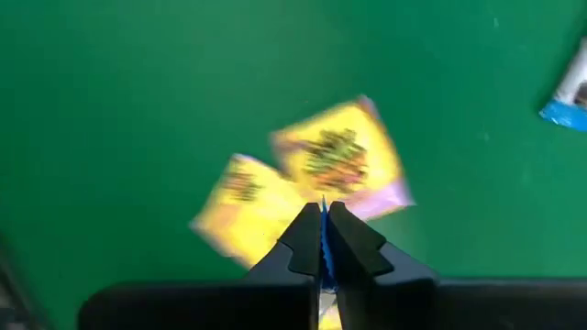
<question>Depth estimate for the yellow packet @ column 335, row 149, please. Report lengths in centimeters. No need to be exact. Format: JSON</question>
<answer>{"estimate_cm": 19}</answer>
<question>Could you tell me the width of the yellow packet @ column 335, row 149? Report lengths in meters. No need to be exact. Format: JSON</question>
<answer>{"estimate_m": 0.07}</answer>
